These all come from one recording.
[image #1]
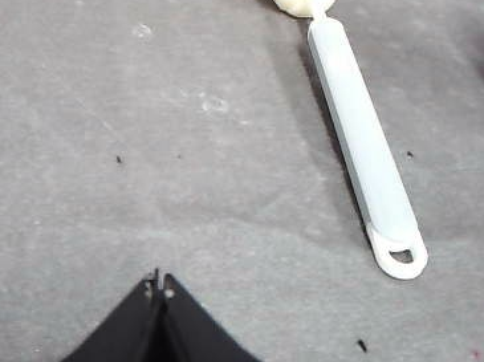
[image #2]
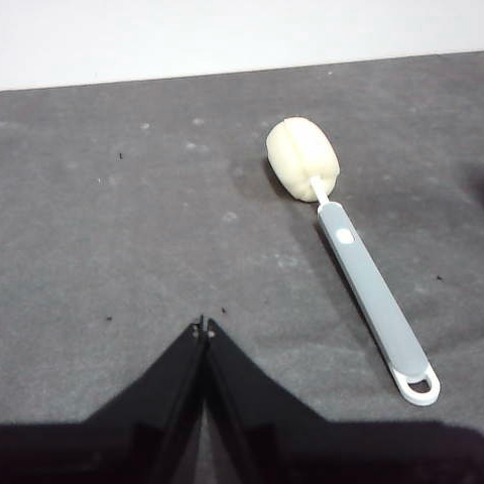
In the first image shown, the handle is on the right.
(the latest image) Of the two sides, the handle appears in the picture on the right.
